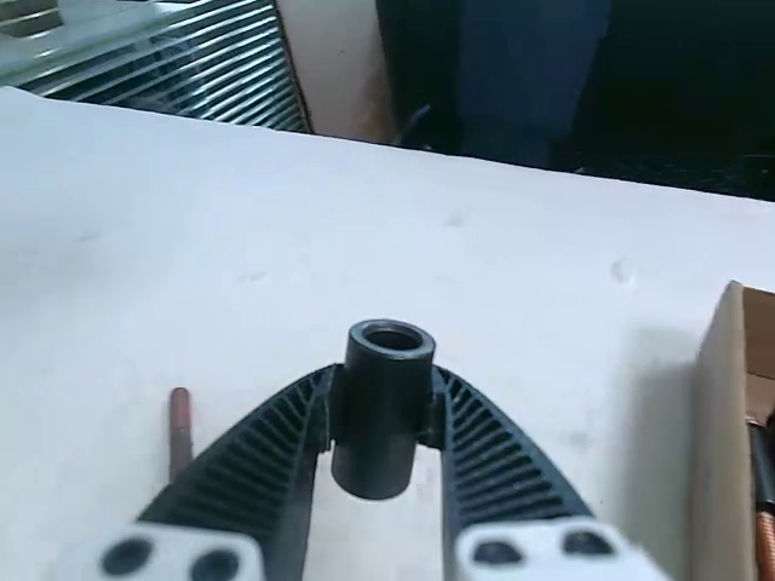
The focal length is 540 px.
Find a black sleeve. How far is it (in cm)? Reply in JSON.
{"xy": [388, 364], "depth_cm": 12.2}
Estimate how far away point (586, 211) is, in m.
0.427
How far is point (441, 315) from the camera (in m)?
0.328
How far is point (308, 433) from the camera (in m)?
0.110
